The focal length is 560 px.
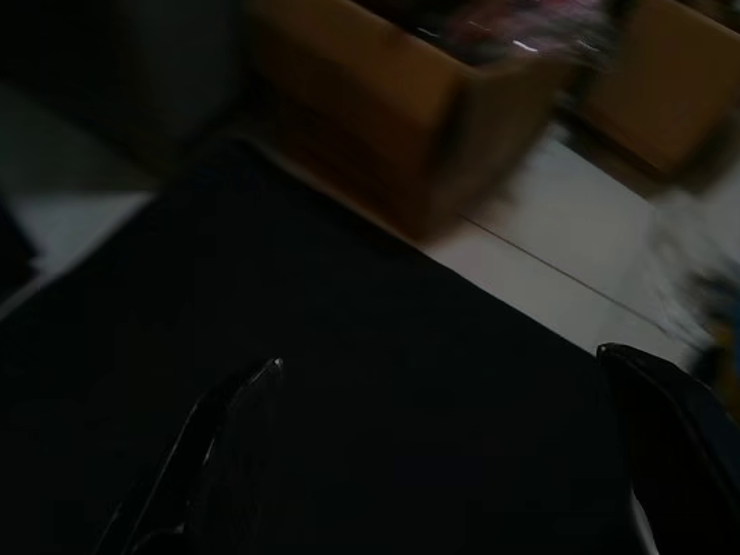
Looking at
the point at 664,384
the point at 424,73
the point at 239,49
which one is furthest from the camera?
the point at 239,49

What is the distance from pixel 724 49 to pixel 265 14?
28.02 inches

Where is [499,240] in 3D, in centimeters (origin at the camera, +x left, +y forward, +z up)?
(-22.6, 96.0, 6.4)

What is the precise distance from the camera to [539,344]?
2.812ft

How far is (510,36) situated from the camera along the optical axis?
71.3 cm

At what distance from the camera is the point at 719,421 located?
76mm

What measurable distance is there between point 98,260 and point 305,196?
340mm

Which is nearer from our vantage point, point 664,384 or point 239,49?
point 664,384

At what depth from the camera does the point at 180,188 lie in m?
0.949

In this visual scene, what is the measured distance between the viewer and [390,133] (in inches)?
30.73

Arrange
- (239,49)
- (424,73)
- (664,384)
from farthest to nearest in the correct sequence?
(239,49) > (424,73) > (664,384)

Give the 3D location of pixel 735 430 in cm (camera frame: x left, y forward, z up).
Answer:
(-5.0, 7.5, -2.1)

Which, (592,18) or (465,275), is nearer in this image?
(592,18)

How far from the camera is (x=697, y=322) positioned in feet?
2.927

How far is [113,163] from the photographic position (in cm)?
97.5

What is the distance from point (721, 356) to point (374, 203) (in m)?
0.587

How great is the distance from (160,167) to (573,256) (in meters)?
0.711

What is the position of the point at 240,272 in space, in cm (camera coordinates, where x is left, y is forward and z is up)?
(20.0, 88.0, 0.8)

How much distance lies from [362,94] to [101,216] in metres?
0.473

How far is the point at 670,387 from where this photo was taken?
8.4 cm

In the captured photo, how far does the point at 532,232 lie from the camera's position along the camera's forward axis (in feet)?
3.202

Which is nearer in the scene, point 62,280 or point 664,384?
point 664,384

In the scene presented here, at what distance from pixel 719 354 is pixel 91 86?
104.4 cm
